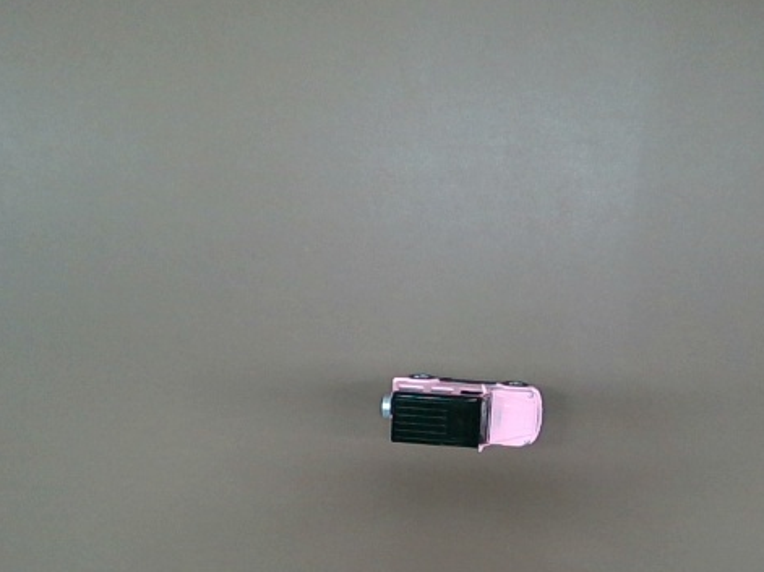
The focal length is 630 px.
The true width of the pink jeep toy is 2 inches.
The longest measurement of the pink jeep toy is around 5 inches.
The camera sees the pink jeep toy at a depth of 19 inches.
